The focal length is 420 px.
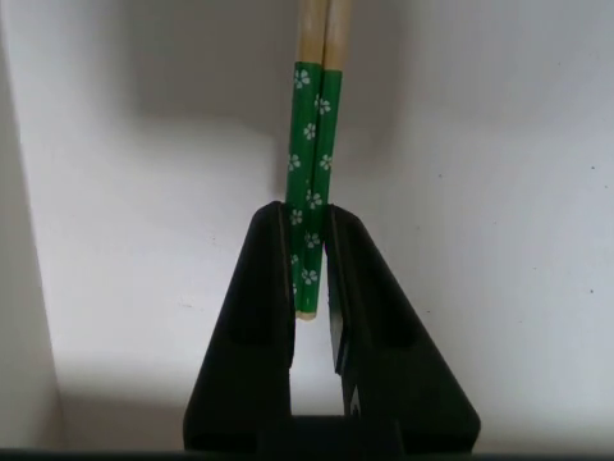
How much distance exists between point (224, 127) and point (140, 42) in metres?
0.044

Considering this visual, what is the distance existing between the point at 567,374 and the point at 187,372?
0.634 feet

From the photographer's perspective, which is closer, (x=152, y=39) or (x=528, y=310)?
(x=152, y=39)

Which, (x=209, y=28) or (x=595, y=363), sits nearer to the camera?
(x=209, y=28)

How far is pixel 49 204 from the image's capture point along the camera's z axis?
0.566ft

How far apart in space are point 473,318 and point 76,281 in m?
0.189

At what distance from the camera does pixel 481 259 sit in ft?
0.633

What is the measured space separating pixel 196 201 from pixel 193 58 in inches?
2.30

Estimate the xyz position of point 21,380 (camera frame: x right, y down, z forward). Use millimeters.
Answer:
(-130, 69, 180)

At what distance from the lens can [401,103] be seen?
164 millimetres

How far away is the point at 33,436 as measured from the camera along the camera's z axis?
0.193 m

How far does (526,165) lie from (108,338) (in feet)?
0.681

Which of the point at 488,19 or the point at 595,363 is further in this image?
the point at 595,363

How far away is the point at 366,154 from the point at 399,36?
0.044 meters

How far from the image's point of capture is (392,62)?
0.516 ft

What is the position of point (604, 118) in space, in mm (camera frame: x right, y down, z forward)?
(114, -43, 168)

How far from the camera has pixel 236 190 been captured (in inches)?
6.98

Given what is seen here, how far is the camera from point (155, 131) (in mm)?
166

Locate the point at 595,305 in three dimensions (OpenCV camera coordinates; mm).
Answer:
(133, 35, 204)

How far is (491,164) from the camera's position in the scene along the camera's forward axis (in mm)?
175

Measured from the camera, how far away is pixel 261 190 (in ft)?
0.581
